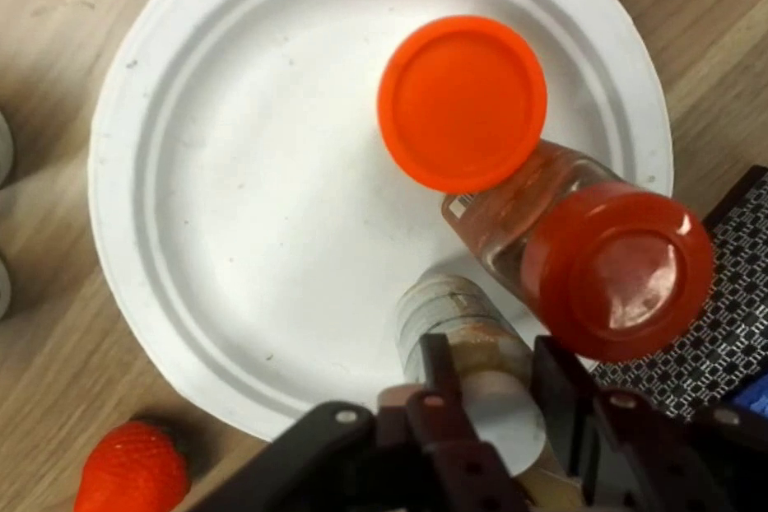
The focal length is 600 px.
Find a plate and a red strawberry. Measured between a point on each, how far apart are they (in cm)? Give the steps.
Plate: pixel (270, 234), depth ≈ 24.7 cm
Red strawberry: pixel (135, 471), depth ≈ 24.6 cm
Difference across the image ≈ 11.1 cm
Depth difference = 24.7 − 24.6 = 0.1 cm
Straight-line distance = √(difference across the image² + depth difference²) = √(11.1² + 0.1²) = 11.1 cm
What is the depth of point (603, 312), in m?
0.153
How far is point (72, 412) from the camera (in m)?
0.276
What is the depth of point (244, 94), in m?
0.224
